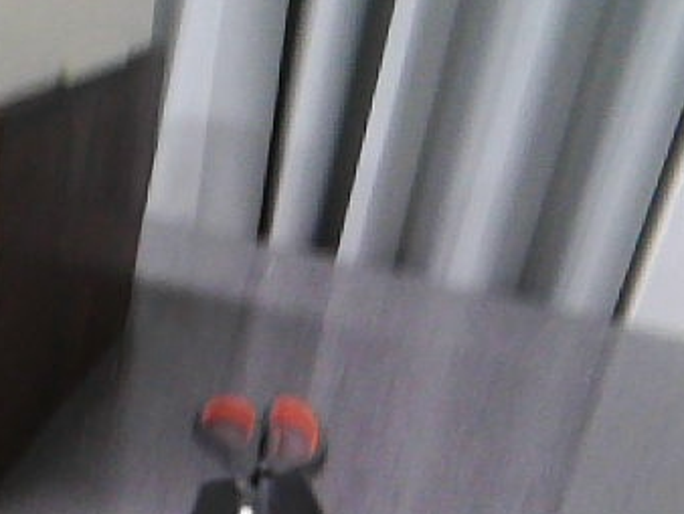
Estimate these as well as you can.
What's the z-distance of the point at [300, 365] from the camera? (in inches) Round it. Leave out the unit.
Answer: 28
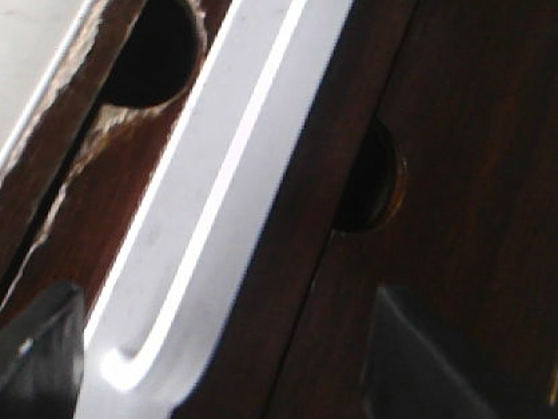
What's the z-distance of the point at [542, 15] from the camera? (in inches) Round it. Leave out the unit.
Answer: 10
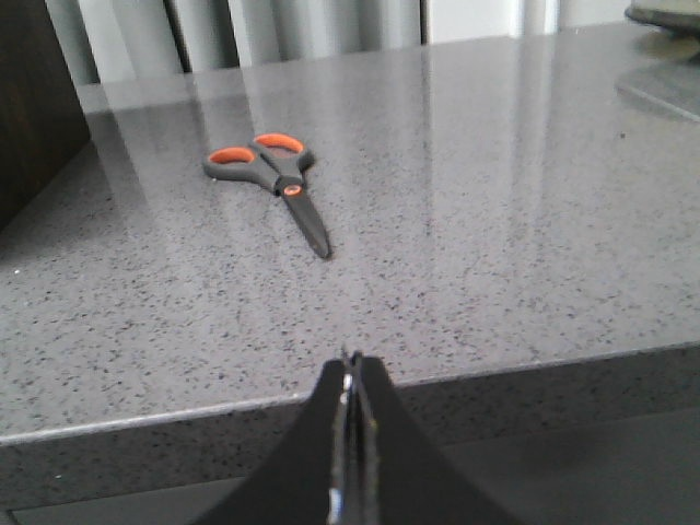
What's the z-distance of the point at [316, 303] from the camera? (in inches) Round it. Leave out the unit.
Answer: 10
